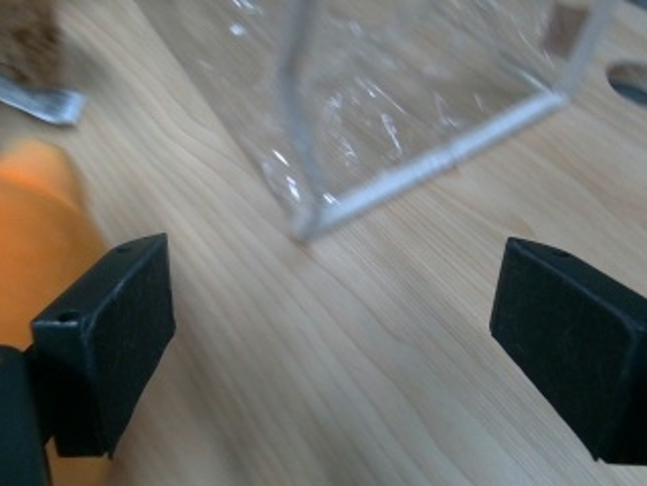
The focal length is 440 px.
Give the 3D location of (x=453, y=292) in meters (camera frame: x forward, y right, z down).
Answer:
(0.210, 0.060, 0.023)

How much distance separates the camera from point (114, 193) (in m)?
0.218

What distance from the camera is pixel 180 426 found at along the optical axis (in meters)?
0.165

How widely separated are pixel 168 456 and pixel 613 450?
143 mm

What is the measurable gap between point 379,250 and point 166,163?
0.122 metres

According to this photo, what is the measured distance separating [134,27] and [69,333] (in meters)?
0.295

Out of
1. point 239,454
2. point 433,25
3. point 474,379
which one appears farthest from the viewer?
point 433,25

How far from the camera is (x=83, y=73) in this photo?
0.858 ft

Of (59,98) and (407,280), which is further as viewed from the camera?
(59,98)

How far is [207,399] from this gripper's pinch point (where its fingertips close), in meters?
0.093

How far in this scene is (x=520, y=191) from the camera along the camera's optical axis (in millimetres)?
248

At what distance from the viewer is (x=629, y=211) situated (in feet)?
0.814

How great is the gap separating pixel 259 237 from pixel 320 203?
0.037 m

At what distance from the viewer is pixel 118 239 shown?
20.4 centimetres

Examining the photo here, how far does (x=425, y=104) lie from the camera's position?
0.906 ft

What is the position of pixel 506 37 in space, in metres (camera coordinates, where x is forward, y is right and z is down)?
(0.324, 0.130, -0.147)

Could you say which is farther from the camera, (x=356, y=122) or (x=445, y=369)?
(x=356, y=122)

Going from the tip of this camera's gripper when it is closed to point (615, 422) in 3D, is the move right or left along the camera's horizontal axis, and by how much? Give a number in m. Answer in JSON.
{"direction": "right", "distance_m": 0.044}

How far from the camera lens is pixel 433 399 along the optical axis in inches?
7.20

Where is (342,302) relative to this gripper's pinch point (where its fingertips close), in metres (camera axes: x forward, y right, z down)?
(0.088, 0.009, 0.021)

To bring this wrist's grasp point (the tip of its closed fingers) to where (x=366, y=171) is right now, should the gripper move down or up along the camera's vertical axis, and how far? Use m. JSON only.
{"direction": "up", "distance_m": 0.046}

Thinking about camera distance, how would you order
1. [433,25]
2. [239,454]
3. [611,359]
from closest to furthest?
[611,359] → [239,454] → [433,25]

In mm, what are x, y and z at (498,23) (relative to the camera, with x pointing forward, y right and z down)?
(333, 128, -162)

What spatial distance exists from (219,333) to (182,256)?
43mm

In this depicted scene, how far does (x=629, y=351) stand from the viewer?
67mm

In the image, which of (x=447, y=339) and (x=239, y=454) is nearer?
(x=239, y=454)

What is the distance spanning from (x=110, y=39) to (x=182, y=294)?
0.197 m
